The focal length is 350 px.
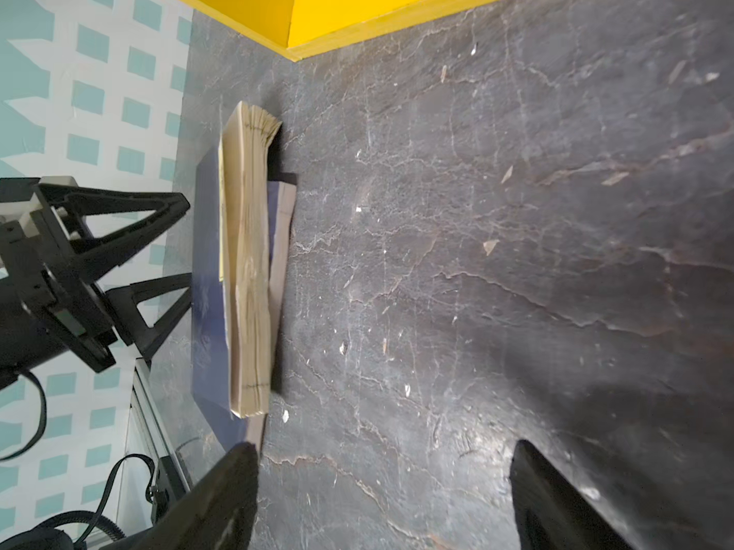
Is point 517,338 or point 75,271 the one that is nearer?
point 517,338

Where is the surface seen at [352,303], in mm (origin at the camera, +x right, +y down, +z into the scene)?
(-7, 14, 180)

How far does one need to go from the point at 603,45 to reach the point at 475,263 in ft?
0.24

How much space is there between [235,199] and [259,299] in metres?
0.06

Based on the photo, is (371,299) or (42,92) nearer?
(371,299)

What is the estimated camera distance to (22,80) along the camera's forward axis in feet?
1.35

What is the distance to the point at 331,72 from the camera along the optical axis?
202 mm

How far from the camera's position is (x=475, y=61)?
5.17 inches

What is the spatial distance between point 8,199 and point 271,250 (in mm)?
197

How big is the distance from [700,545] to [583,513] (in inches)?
1.52

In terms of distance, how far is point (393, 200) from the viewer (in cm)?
16.1

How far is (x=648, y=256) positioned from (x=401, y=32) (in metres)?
0.14

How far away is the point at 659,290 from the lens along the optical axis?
87 millimetres

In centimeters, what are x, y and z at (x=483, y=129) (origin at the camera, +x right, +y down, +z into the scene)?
(4.4, -5.2, 12.8)

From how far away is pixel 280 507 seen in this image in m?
0.22

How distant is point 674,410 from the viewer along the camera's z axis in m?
0.09

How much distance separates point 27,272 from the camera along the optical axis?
0.21 m

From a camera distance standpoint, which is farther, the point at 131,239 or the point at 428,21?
the point at 131,239

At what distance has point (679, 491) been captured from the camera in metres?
0.08

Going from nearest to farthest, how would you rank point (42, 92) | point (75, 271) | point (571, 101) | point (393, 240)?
point (571, 101)
point (393, 240)
point (75, 271)
point (42, 92)

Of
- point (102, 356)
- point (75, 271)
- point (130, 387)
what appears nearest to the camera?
point (75, 271)

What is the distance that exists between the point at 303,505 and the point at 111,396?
0.49 metres

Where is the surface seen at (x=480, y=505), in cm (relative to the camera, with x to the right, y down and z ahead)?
(4.1, 7.7, 12.3)
